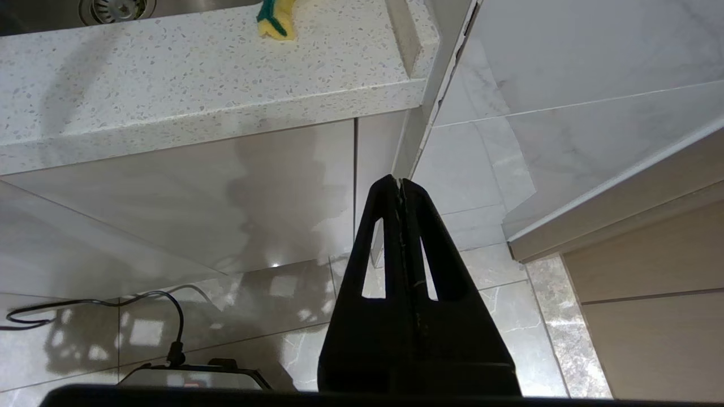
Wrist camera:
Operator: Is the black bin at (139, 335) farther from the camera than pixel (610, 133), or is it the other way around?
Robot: black bin not found
